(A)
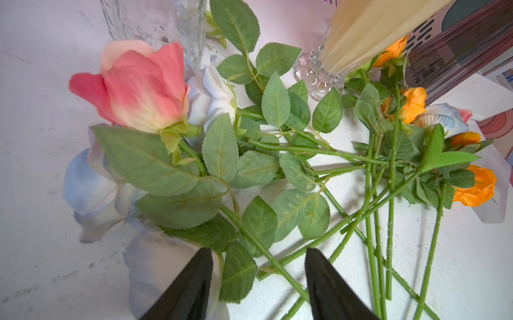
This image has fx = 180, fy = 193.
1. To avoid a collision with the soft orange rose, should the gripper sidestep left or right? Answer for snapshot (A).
left
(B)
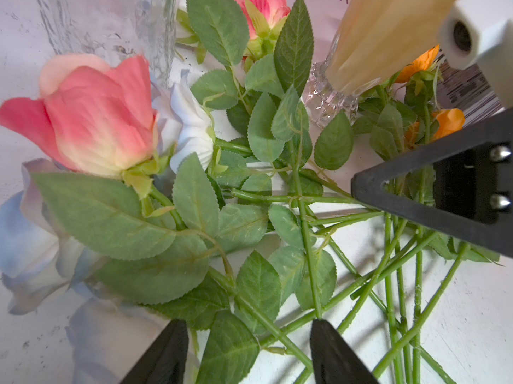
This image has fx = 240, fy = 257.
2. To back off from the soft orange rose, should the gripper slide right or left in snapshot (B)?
right
